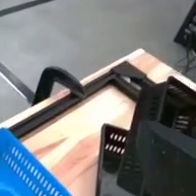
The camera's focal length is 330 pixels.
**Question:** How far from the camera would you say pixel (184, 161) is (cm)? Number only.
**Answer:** 8.8

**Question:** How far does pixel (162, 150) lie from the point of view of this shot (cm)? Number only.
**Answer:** 9.7

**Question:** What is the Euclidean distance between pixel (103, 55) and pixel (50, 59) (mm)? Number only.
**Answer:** 431

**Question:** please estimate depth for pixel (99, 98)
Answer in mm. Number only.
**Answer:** 709

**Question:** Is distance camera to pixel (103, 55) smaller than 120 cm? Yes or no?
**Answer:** No.

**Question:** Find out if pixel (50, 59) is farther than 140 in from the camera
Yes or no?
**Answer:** No.

